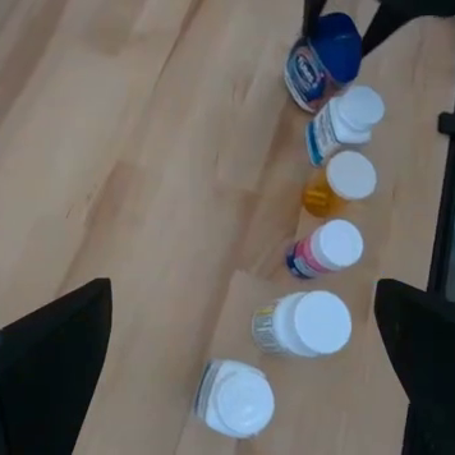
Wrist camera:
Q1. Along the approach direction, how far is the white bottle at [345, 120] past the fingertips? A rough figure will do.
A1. About 29 cm

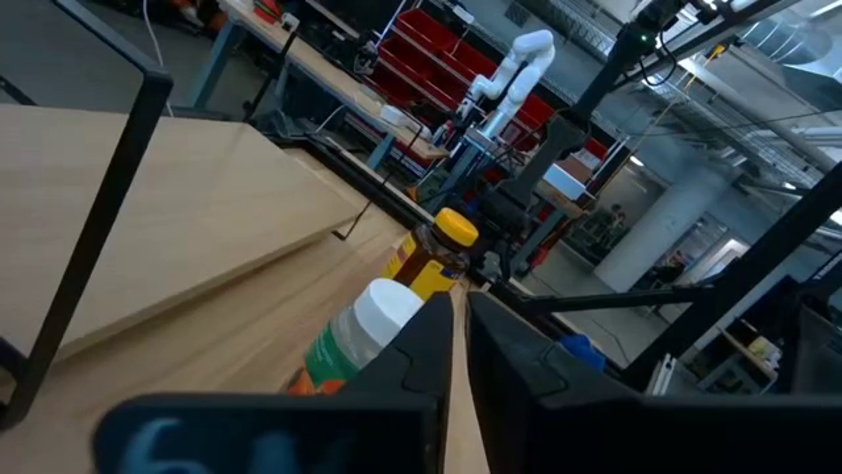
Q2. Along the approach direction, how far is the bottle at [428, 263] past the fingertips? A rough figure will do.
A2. About 30 cm

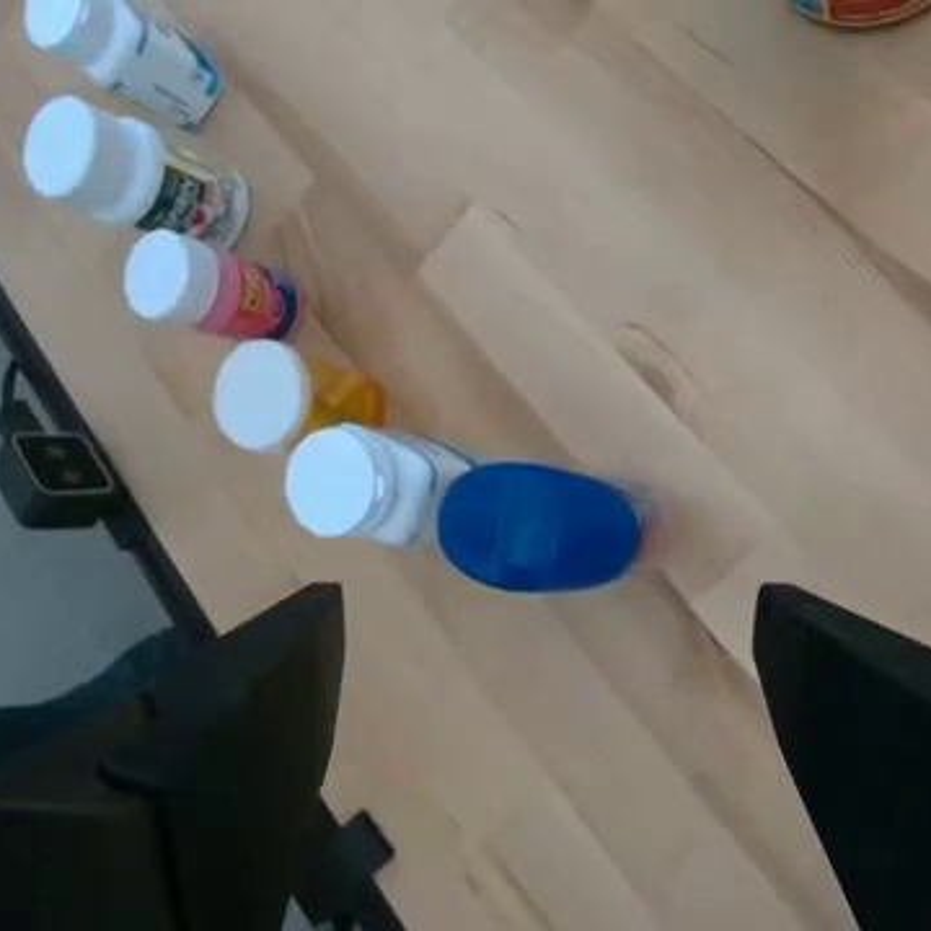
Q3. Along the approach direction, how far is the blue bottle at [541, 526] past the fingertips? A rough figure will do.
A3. About 14 cm

